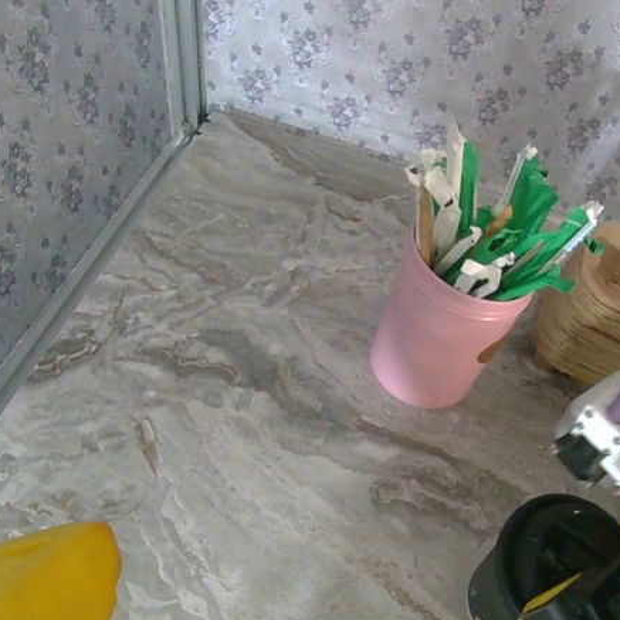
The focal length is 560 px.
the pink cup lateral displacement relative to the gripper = Right by 0.04 meters
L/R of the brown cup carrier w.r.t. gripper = Right
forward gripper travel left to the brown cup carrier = 0.37 meters
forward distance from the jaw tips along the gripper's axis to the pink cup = 0.32 meters
